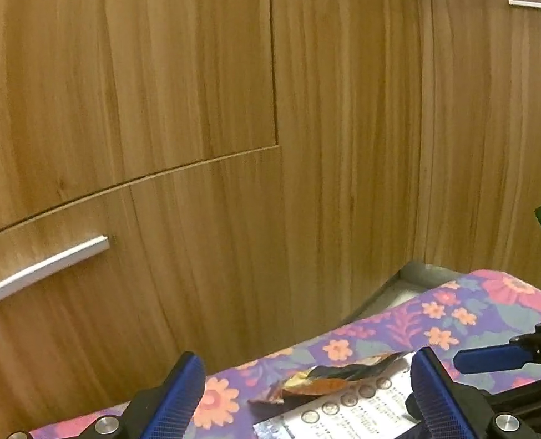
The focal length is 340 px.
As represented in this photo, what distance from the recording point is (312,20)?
1.309ft

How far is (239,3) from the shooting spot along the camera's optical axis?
31.6 centimetres

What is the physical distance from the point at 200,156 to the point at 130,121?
0.083 m

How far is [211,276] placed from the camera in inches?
14.56

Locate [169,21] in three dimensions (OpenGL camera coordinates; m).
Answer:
(-0.097, 0.186, -0.269)

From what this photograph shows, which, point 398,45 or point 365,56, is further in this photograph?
point 398,45

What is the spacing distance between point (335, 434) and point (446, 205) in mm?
677

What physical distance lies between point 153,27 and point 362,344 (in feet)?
1.137

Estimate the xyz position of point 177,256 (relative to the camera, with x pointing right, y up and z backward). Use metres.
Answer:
(-0.093, -0.036, -0.333)

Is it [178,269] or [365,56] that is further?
[365,56]

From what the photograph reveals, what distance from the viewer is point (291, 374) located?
0.265 m

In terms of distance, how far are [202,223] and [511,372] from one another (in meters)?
0.331

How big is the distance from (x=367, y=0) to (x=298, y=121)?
0.917ft

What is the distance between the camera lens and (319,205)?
1.596ft

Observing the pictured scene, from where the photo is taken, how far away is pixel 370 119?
1.786 feet

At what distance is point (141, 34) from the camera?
255mm

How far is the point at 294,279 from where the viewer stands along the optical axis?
0.480 meters

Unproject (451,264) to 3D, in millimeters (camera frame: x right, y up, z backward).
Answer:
(436, -100, -737)

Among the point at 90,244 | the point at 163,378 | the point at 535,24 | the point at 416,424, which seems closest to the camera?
the point at 416,424

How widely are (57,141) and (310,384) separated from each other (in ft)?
0.832

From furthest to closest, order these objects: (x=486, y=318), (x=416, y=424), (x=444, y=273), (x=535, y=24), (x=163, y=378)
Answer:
(x=444, y=273) → (x=535, y=24) → (x=163, y=378) → (x=486, y=318) → (x=416, y=424)

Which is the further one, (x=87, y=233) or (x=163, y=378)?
(x=163, y=378)

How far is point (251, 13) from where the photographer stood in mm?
331
